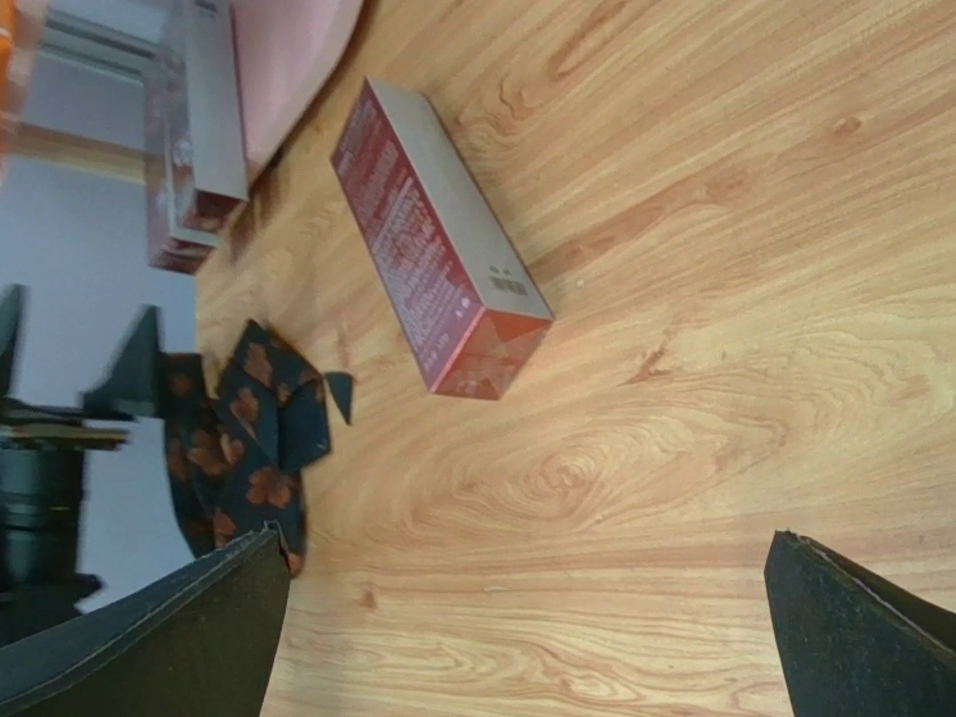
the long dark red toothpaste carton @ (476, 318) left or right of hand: left
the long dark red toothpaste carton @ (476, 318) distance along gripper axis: 7.7 inches
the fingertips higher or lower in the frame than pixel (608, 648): higher
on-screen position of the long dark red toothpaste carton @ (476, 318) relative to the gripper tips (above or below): above
